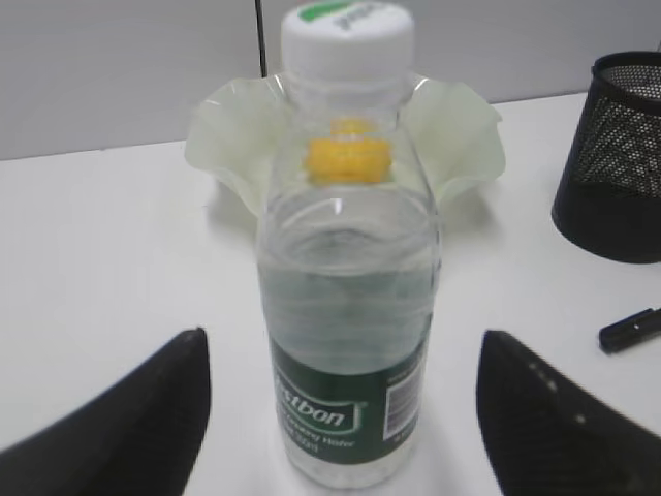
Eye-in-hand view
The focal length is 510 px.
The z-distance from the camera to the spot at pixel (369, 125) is 0.12 m.
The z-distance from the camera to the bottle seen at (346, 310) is 0.14 m.
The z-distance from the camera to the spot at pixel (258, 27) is 0.40 m.
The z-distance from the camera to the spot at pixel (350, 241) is 0.14 m.
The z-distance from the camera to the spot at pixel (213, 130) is 0.34 m.
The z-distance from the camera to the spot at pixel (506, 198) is 0.36 m.
